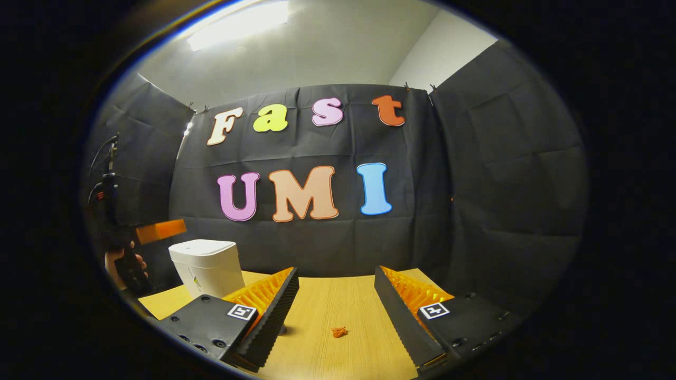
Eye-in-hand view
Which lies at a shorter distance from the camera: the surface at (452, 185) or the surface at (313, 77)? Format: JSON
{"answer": "surface at (452, 185)"}
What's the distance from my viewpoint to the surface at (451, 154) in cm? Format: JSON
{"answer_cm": 83.3}
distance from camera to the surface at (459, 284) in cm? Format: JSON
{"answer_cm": 71.8}
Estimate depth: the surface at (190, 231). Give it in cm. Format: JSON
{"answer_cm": 77.5}
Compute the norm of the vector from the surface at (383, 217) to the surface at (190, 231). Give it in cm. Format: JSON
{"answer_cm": 113.9}
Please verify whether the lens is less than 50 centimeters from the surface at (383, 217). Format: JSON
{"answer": false}
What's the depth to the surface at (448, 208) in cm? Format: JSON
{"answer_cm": 85.4}
